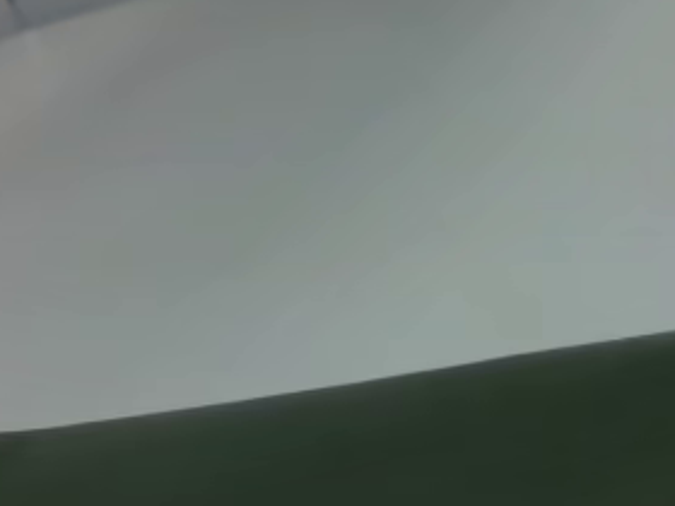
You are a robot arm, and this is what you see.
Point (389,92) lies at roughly 29.6in from the camera.
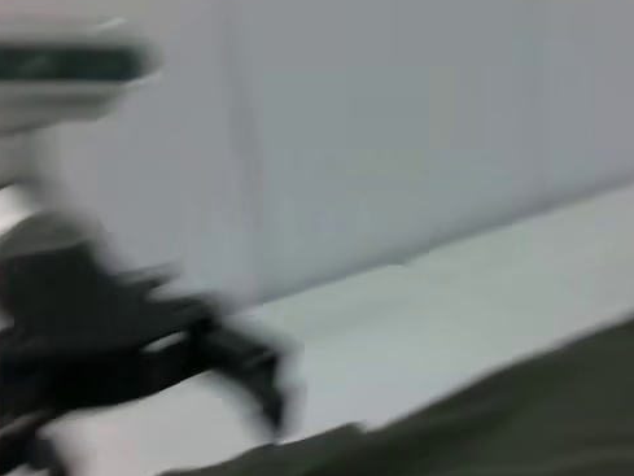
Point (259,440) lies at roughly 24.7in from the camera.
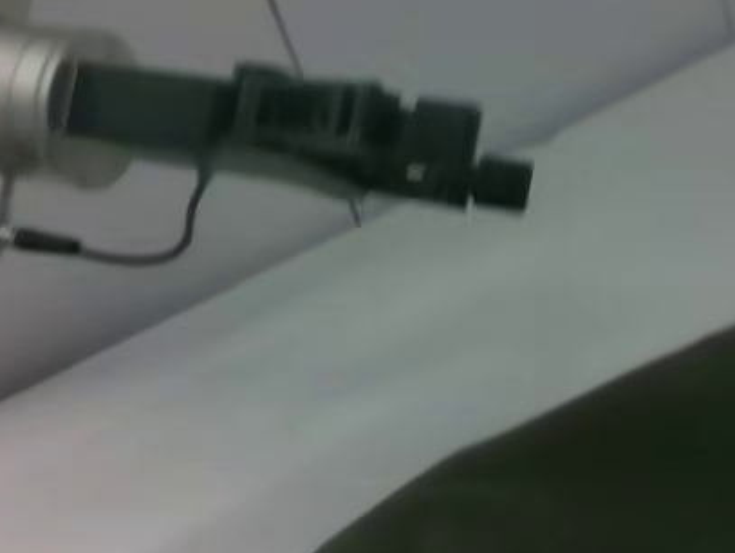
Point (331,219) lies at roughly 33.9in from the camera.
